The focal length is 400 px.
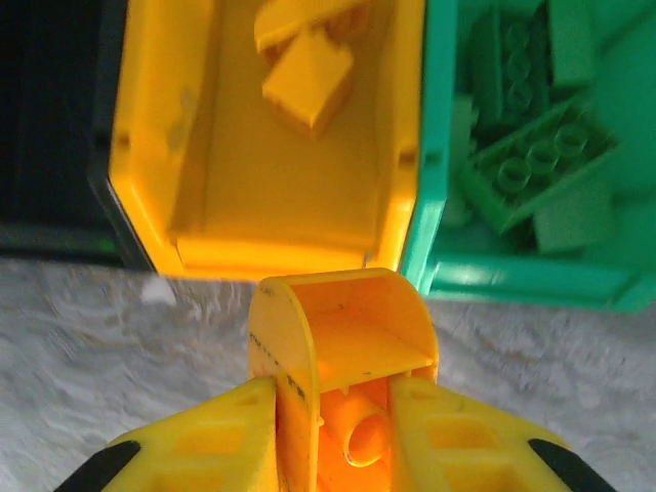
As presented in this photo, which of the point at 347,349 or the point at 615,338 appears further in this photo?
the point at 615,338

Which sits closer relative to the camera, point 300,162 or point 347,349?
point 347,349

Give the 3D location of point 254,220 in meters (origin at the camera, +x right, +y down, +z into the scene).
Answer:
(-0.043, -0.015, 0.232)

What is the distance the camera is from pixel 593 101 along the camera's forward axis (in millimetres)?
218

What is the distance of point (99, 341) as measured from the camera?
241mm

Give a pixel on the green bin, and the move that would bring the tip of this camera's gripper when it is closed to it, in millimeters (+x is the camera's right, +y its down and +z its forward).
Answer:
[431,154], offset (38, -71, 60)

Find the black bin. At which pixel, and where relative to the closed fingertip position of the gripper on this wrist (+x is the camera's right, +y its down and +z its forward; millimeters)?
[51,123], offset (-171, -111, 150)

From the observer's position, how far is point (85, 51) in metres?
0.243

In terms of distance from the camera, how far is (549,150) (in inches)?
6.98

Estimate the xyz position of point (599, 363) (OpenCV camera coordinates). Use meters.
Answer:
(0.153, 0.066, 0.225)

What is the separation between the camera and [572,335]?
22.6 cm

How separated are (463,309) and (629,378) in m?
0.100

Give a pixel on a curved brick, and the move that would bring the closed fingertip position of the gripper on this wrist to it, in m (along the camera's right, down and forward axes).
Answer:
(343,339), offset (0.002, -0.014, -0.002)

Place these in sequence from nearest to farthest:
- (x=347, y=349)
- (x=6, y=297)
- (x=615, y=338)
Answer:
(x=347, y=349) → (x=615, y=338) → (x=6, y=297)

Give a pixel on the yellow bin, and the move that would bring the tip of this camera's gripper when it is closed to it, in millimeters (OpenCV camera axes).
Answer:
(145, 154), offset (-78, -74, 74)

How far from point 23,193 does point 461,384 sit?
287 millimetres

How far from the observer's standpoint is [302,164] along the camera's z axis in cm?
23.2

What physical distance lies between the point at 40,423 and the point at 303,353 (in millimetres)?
257

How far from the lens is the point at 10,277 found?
0.245m

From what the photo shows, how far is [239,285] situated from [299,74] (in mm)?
122

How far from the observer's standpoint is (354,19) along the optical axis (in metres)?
0.220
